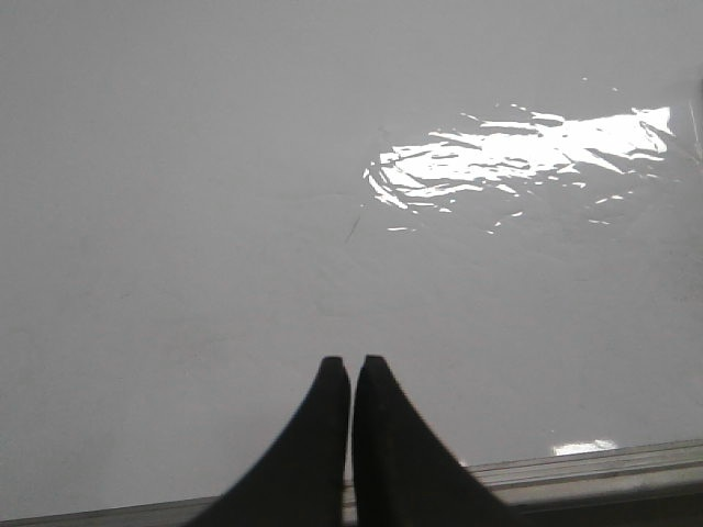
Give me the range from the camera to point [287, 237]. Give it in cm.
29 centimeters
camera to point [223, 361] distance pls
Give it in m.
0.27 meters
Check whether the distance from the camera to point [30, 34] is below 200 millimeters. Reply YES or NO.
NO
